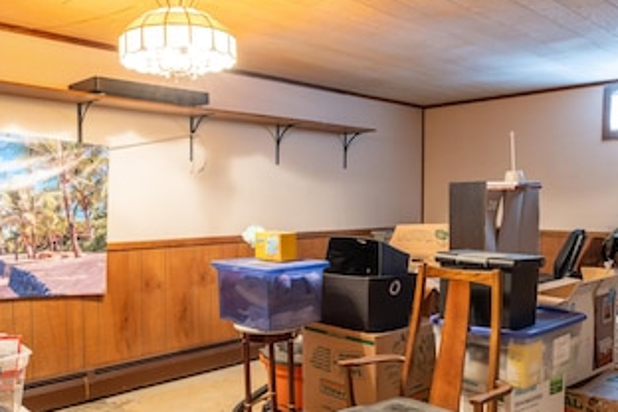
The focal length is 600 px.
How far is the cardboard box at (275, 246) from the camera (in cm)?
300.6
